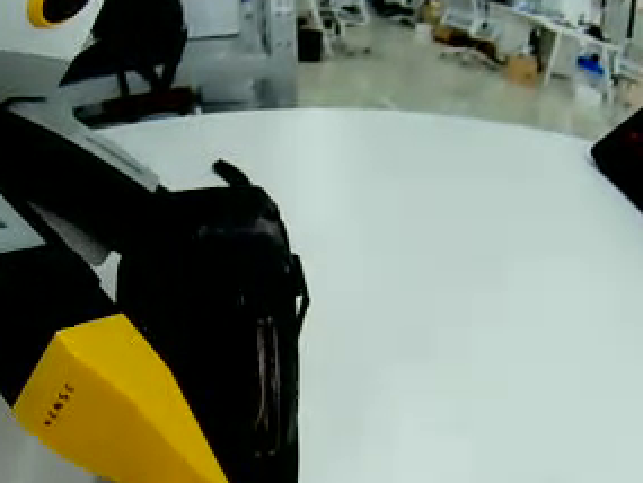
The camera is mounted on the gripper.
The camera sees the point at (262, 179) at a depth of 336mm.
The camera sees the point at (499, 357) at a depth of 209mm.
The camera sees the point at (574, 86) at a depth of 4089mm.
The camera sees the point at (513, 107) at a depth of 3146mm.
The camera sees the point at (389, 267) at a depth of 258mm.
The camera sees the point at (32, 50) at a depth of 111mm.
